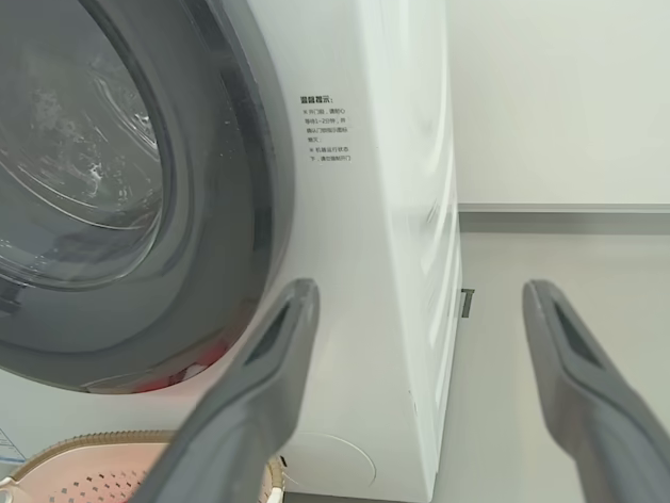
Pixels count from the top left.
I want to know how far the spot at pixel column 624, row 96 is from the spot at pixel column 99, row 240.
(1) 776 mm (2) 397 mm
(1) 776 mm
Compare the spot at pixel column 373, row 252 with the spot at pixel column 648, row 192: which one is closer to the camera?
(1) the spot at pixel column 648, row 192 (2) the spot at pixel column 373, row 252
(2) the spot at pixel column 373, row 252
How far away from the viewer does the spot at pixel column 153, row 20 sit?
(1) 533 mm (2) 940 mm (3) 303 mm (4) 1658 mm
(3) 303 mm
